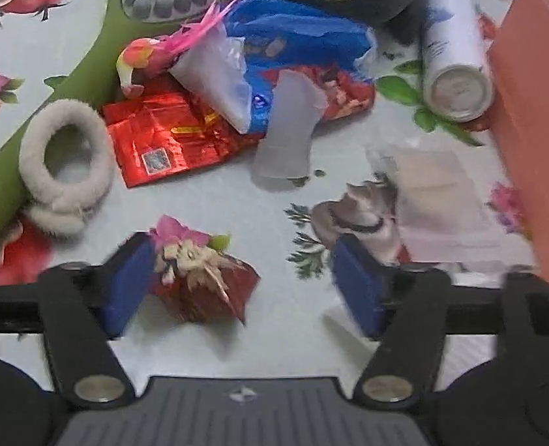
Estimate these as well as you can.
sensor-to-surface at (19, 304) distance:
9 centimetres
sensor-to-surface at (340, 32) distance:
33 centimetres
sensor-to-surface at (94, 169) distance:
26 centimetres
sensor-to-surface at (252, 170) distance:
30 centimetres
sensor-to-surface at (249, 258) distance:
27 centimetres
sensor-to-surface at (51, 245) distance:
24 centimetres
